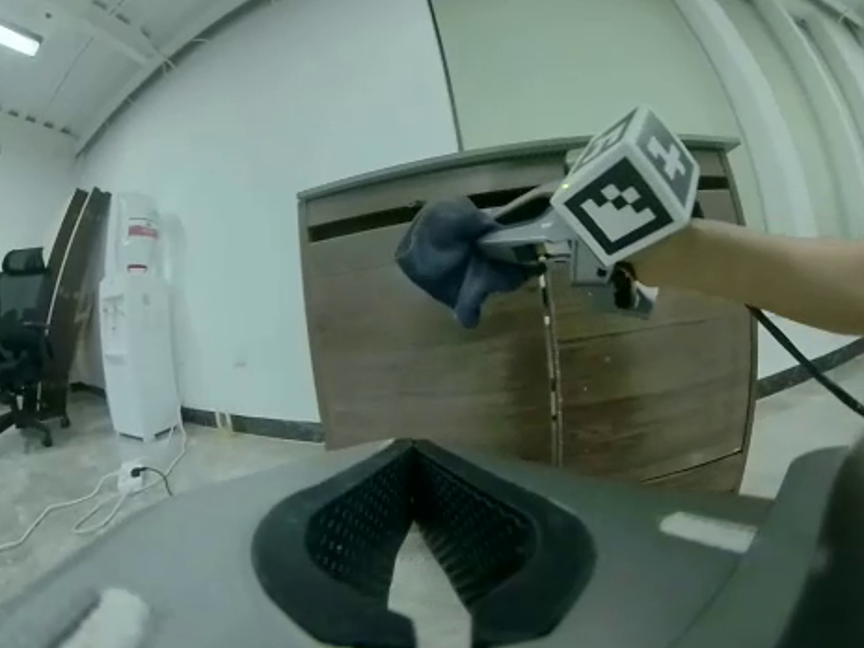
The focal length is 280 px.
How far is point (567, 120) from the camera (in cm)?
99.0
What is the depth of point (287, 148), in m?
1.13
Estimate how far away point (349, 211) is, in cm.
44.4
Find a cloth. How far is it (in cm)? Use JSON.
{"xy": [455, 257], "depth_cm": 26.5}
